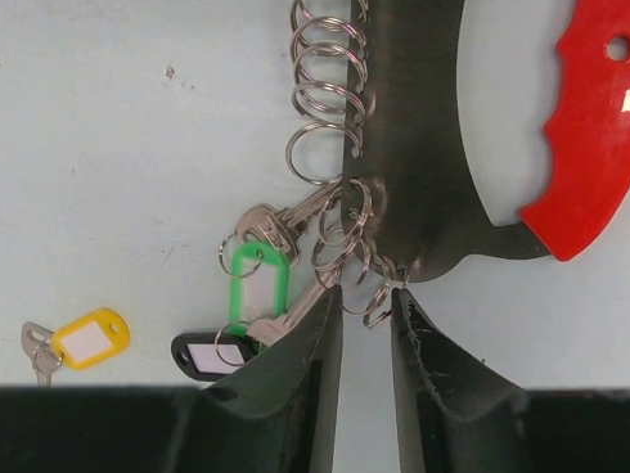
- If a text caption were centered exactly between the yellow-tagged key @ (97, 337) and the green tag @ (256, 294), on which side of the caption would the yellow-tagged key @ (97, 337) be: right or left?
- left
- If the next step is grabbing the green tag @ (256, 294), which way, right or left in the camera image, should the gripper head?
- left
